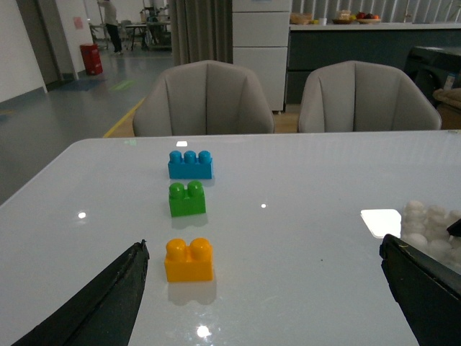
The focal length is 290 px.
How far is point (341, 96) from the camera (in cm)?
102.1
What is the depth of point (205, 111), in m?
1.048
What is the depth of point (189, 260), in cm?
37.8
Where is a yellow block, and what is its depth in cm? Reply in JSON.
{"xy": [189, 259], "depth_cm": 37.8}
